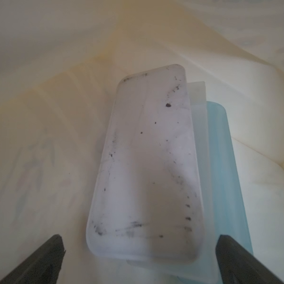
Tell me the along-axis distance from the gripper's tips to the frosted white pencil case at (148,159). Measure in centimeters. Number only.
4.6

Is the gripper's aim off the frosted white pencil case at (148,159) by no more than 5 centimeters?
Yes.

